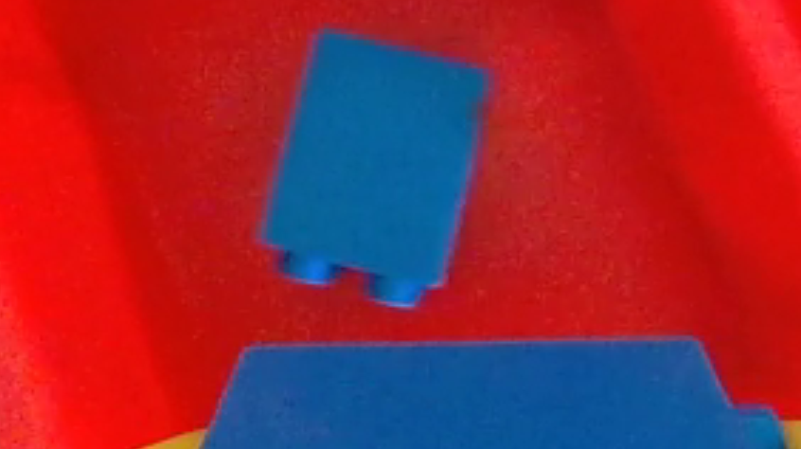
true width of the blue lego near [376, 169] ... 3 centimeters
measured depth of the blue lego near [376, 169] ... 19 centimeters
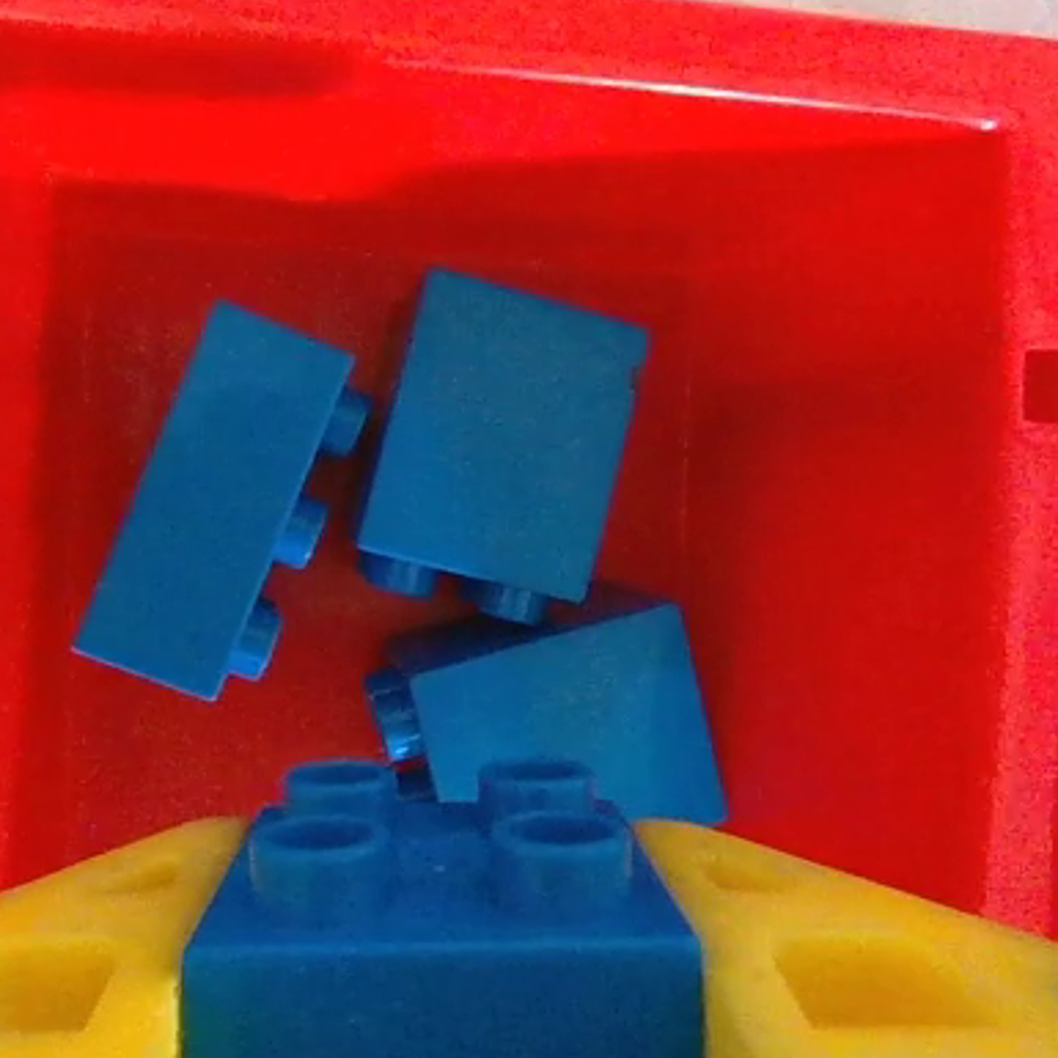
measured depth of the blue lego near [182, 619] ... 14 centimeters
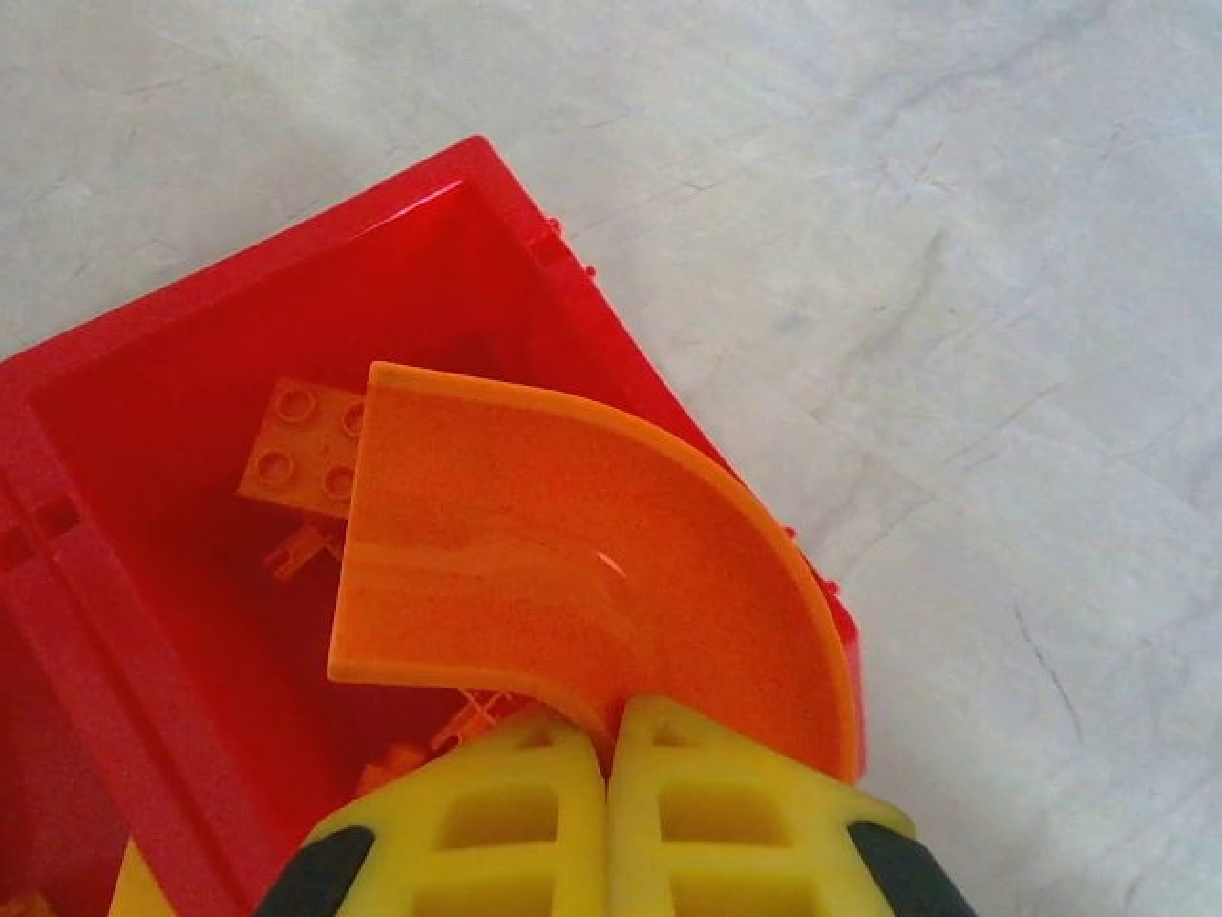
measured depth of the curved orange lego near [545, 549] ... 9 centimeters
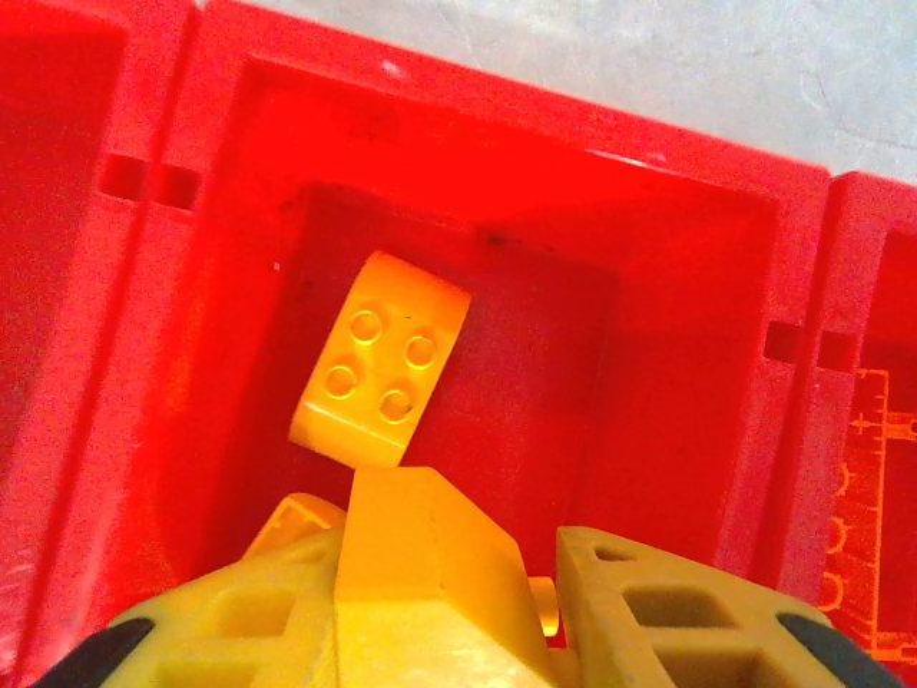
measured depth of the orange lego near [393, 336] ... 15 centimeters
